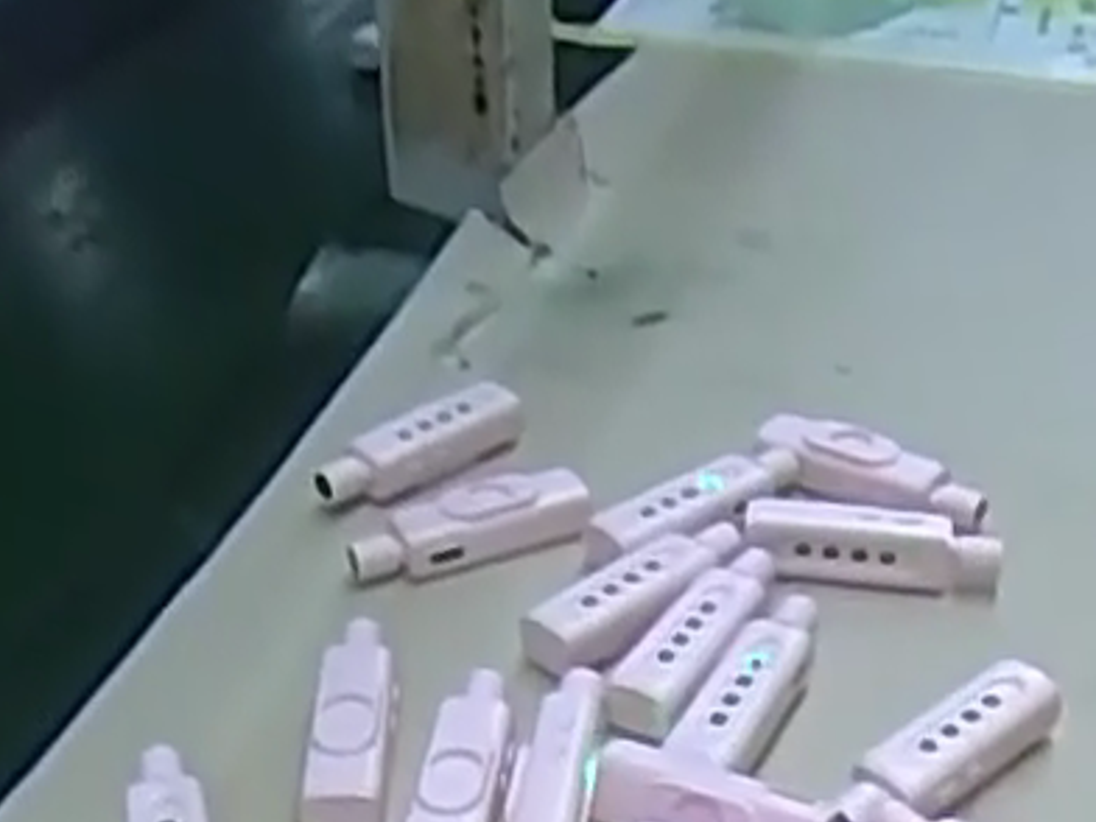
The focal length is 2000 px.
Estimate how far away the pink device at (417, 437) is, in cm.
48.1
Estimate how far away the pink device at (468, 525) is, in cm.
45.4
